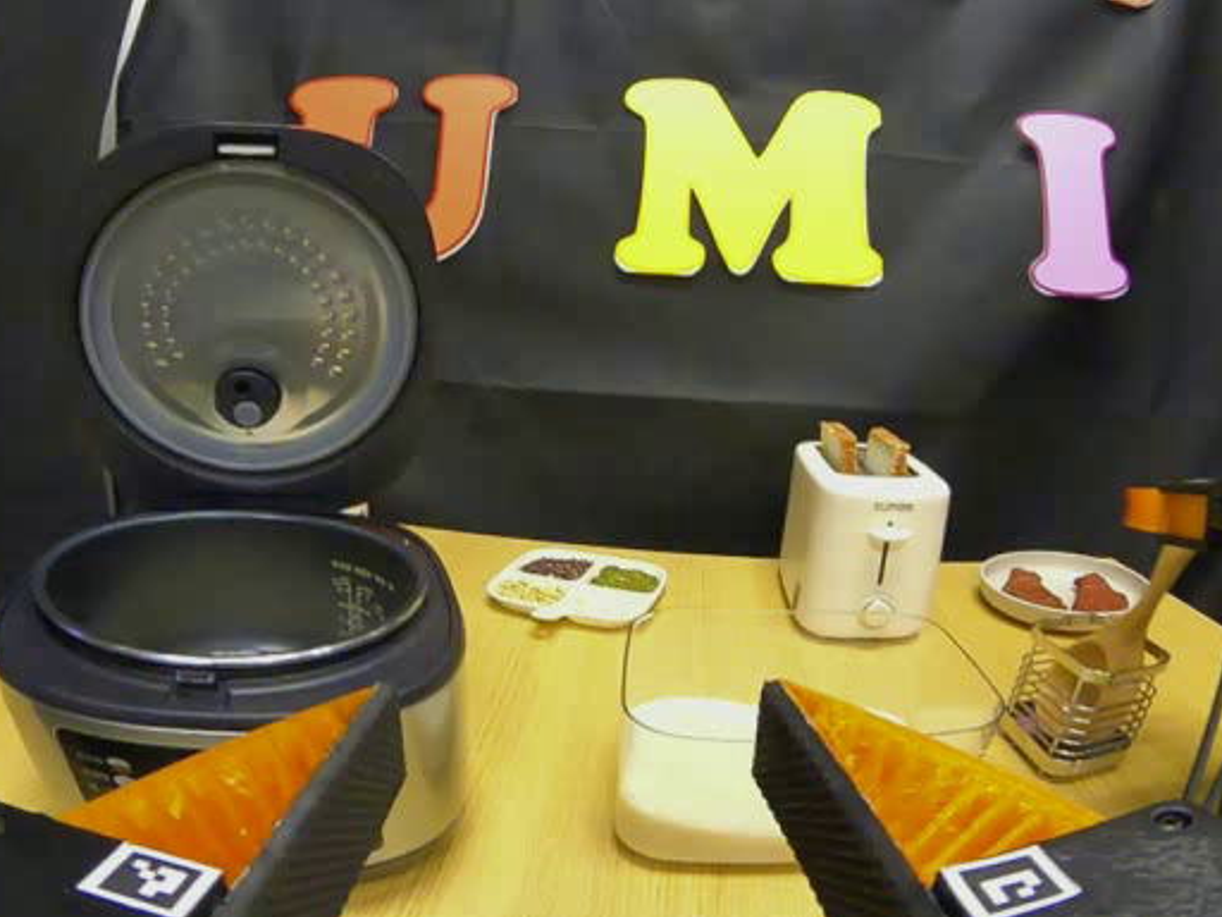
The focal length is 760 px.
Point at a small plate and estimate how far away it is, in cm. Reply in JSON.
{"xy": [609, 607], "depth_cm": 64.7}
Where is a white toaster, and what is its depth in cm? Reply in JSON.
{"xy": [865, 519], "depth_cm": 57.6}
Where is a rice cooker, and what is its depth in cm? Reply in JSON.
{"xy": [239, 602], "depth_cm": 38.5}
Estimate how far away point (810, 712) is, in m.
0.126
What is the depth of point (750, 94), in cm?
90.3
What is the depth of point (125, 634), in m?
0.306
